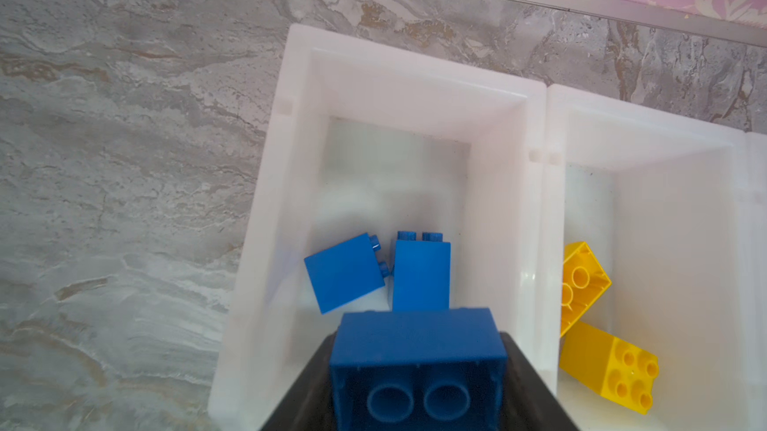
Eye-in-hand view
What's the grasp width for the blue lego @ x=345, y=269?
38 mm
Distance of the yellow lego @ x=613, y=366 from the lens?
171 mm
